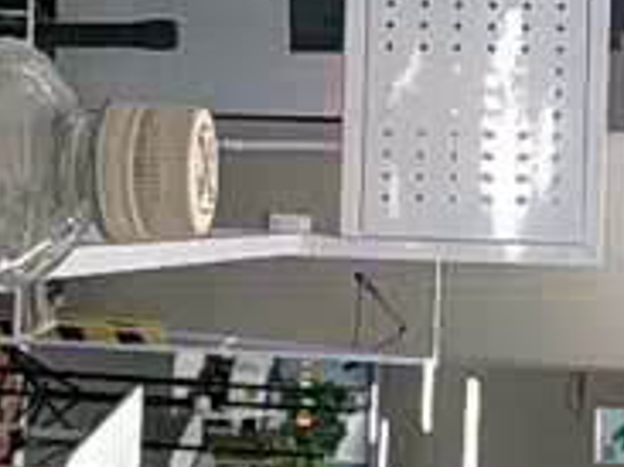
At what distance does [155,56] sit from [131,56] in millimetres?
76

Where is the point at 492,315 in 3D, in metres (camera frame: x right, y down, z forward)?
(0.510, 0.228, 2.215)

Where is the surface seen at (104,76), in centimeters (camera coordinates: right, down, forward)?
(-65.0, -48.9, 222.4)

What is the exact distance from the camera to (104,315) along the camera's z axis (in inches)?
88.26

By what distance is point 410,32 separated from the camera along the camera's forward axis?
1.789 ft

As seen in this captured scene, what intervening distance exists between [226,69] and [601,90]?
1772mm

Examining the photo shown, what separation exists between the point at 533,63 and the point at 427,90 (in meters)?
0.079

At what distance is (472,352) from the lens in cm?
222.1

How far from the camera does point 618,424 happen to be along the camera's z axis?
122.56 inches

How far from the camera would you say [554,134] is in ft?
1.822

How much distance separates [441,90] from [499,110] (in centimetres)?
4.5

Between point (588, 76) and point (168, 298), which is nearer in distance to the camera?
point (588, 76)

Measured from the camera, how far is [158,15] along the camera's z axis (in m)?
2.210

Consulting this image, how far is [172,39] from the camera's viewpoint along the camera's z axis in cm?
172.0

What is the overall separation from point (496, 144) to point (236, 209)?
5.560 feet

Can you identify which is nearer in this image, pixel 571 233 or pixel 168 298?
pixel 571 233

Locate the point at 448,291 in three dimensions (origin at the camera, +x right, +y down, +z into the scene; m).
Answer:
(0.385, 0.161, 2.206)

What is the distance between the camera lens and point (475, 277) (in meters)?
2.205

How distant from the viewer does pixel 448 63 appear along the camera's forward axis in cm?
54.8

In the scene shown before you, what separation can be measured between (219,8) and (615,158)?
1.238 m
